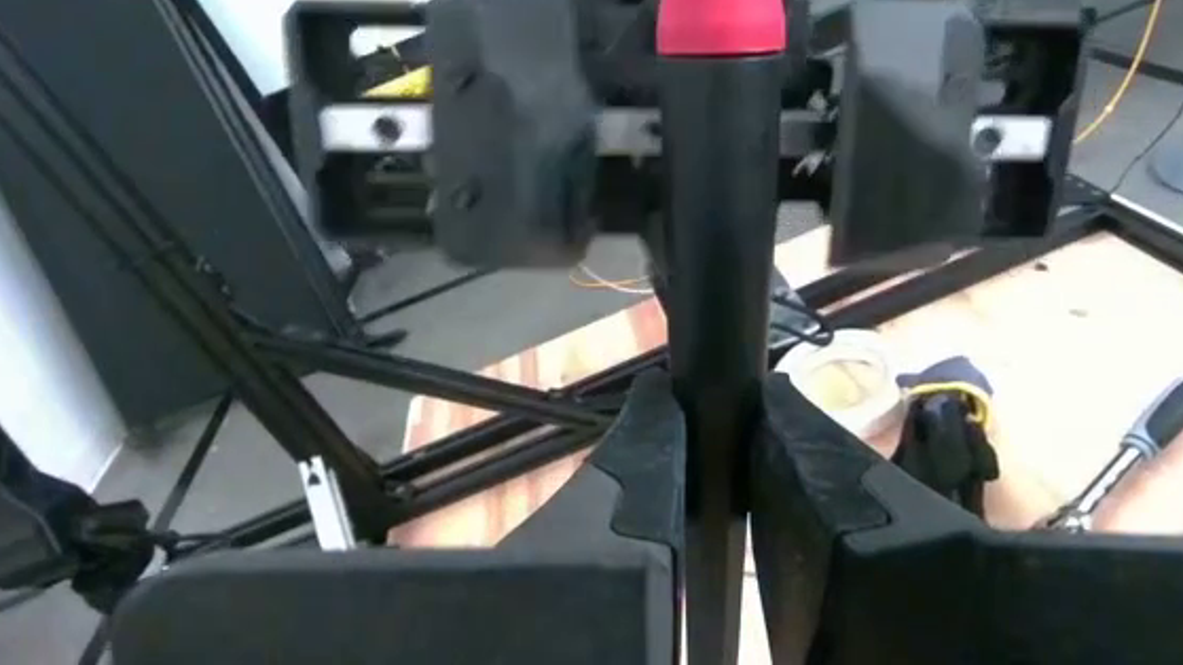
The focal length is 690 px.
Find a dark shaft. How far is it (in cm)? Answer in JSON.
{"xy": [718, 92], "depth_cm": 7.5}
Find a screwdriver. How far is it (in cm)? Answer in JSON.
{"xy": [1179, 403], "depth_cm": 45.2}
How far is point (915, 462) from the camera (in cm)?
44.9
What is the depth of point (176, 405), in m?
2.743
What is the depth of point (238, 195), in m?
2.362
